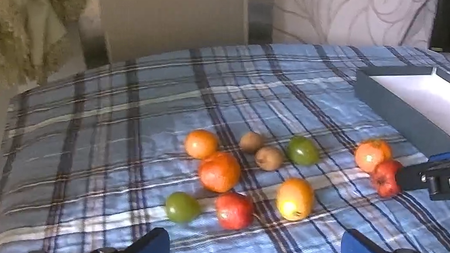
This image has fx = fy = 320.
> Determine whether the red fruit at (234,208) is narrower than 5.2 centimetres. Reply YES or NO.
YES.
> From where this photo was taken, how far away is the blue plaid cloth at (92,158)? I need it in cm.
33.2 centimetres.
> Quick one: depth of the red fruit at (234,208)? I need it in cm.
24.5 centimetres.
